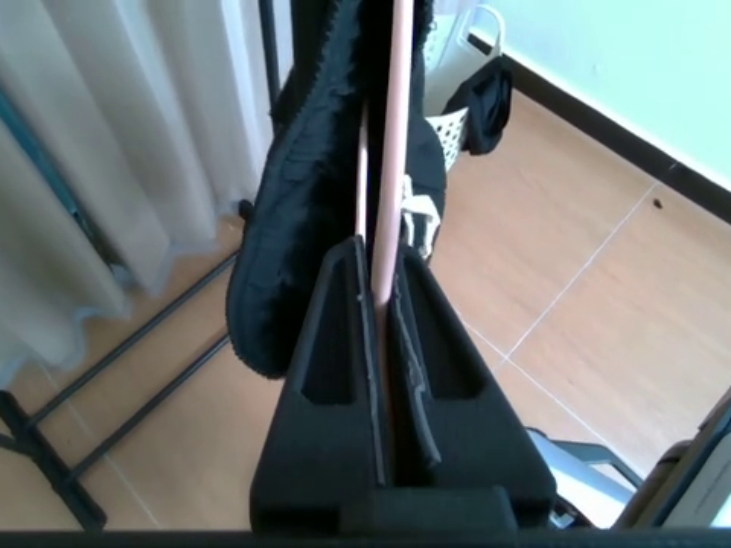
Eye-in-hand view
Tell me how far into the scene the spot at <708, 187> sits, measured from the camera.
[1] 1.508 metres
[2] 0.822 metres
[1]
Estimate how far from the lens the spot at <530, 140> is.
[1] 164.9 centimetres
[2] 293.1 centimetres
[1]
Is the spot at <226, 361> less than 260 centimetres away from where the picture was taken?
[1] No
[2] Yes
[2]
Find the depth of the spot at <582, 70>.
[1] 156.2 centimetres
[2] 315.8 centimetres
[1]
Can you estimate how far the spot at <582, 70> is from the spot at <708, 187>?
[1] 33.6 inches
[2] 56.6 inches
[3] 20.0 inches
[3]
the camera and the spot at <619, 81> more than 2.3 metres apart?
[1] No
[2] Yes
[1]
